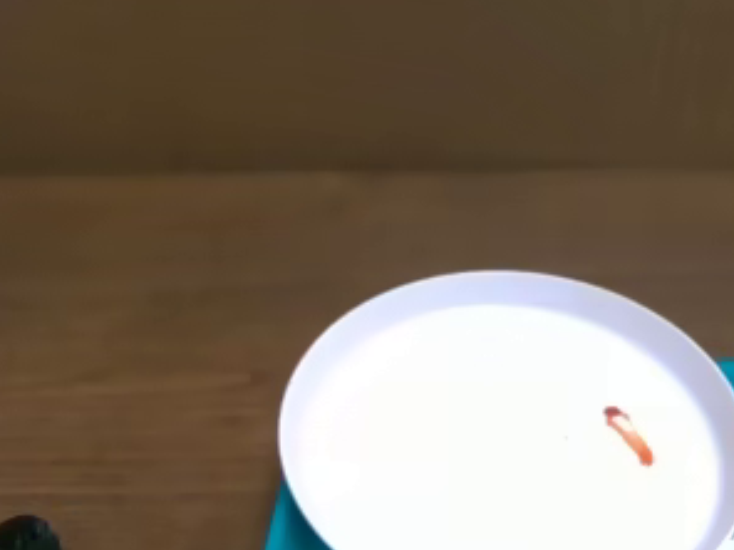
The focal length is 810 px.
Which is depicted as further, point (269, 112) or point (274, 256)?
point (269, 112)

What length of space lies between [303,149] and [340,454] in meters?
0.342

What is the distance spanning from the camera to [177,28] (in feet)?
1.913

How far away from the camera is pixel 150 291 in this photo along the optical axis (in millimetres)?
474

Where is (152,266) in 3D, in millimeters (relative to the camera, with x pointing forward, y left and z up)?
(497, 126, 5)

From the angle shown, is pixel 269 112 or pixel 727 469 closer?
pixel 727 469

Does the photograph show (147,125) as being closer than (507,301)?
No

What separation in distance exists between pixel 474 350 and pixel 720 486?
122 millimetres

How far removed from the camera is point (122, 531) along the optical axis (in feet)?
1.049

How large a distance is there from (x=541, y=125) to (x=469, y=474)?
0.344 metres

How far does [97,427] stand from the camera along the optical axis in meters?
0.373

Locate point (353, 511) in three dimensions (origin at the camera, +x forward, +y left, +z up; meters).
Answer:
(0.311, 0.004, -0.091)

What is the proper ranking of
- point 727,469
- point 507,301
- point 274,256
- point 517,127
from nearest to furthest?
point 727,469, point 507,301, point 274,256, point 517,127

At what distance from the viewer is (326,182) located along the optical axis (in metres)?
0.595

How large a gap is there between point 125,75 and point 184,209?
0.121 metres

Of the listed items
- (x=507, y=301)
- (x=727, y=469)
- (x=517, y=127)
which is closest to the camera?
(x=727, y=469)

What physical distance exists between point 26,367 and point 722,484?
328 mm

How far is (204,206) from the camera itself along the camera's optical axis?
56.6 cm

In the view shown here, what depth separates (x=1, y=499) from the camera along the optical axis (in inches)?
13.35

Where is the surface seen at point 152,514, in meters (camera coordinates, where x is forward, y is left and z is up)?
(0.326, 0.083, -0.094)

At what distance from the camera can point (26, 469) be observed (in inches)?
13.88

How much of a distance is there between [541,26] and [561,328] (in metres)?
0.276

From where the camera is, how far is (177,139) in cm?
63.0
